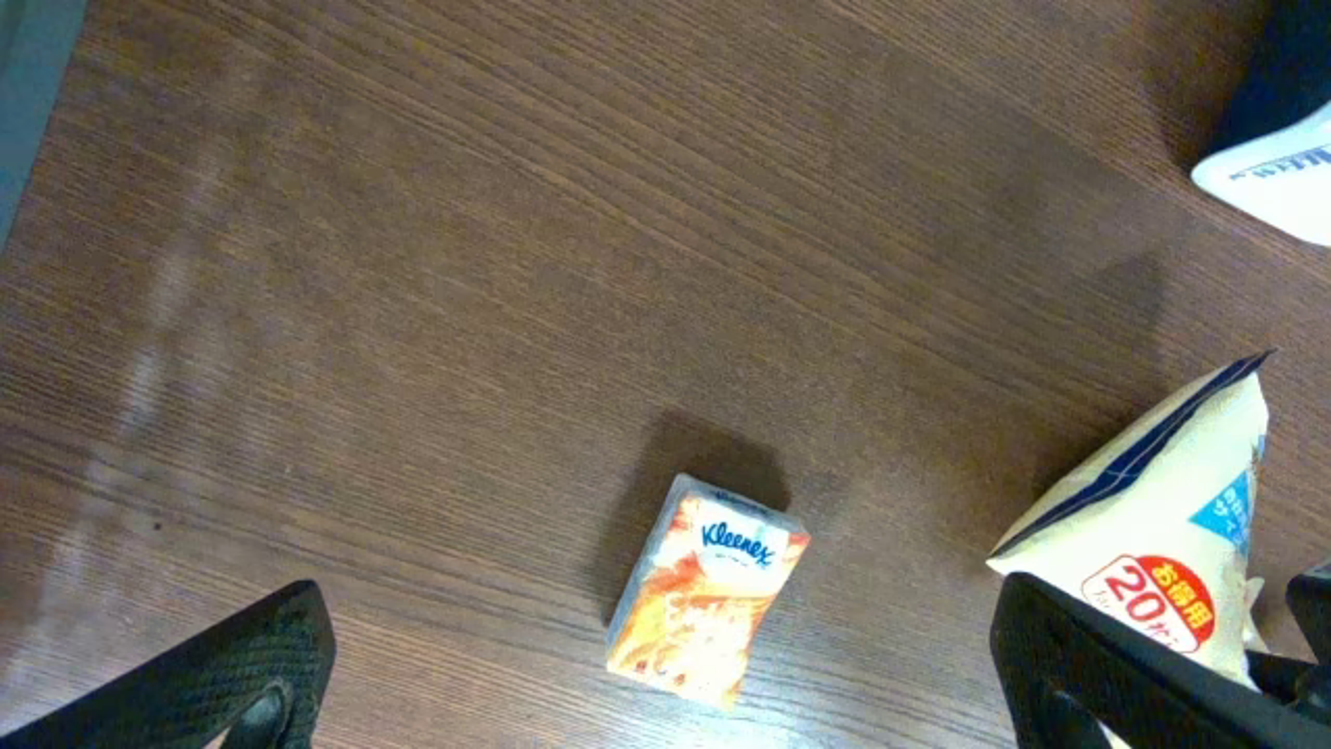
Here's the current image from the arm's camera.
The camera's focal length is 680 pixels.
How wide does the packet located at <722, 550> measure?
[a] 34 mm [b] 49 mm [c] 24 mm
b
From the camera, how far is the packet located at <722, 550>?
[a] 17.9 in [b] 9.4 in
b
